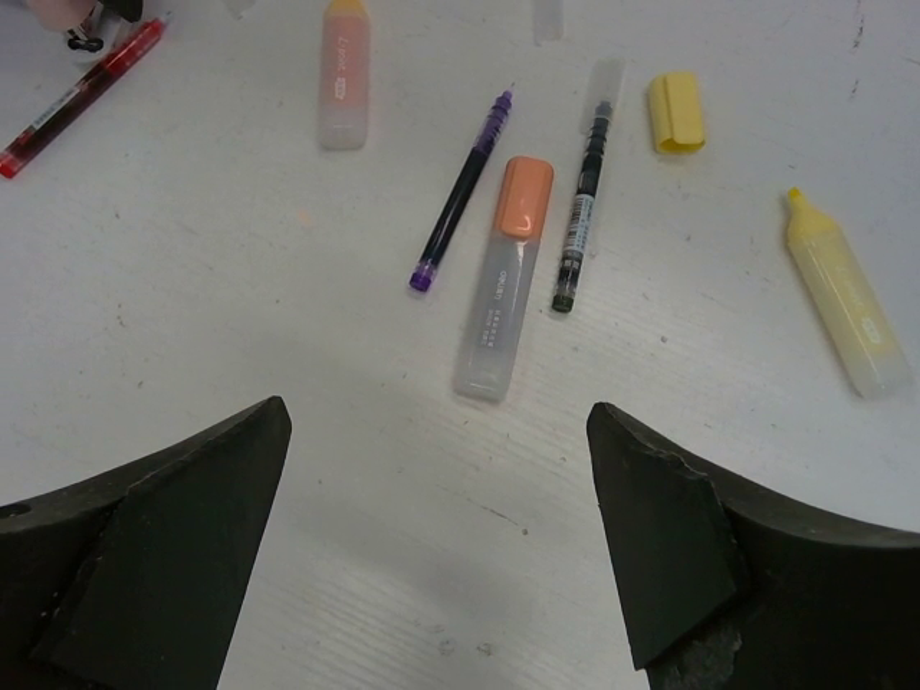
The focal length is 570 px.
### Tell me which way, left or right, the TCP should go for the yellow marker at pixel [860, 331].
Right

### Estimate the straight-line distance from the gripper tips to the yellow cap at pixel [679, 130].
Around 205 mm

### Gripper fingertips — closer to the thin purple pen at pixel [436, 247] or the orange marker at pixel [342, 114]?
The thin purple pen

